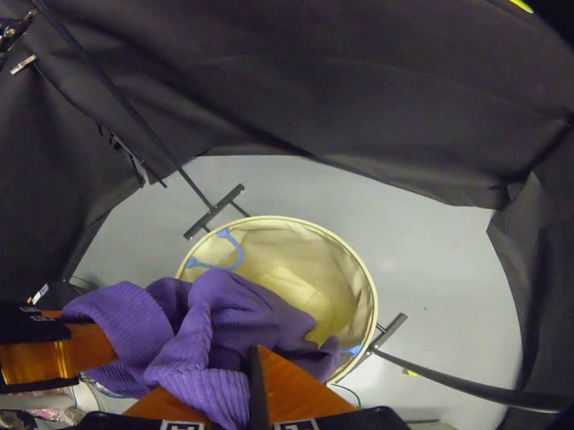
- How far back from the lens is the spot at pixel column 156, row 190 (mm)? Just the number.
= 1215
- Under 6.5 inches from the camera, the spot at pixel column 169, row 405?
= Yep
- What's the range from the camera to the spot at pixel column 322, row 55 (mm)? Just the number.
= 599
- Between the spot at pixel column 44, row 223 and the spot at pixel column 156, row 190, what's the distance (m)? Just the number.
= 0.58
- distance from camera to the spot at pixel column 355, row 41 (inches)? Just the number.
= 21
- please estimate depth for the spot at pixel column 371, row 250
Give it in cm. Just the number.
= 93
